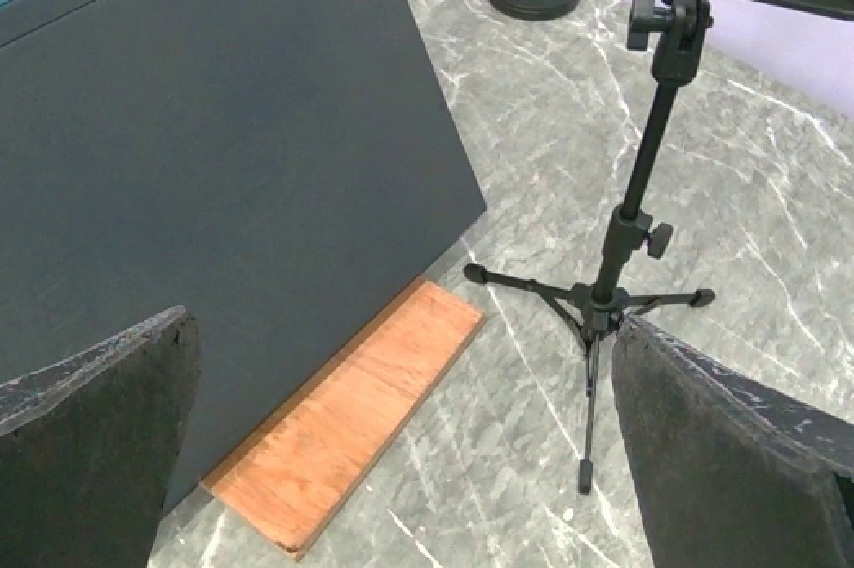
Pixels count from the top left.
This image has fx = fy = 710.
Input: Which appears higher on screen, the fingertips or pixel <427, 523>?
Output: the fingertips
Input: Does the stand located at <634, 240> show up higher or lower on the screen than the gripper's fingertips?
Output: higher
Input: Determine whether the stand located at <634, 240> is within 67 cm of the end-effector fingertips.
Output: yep
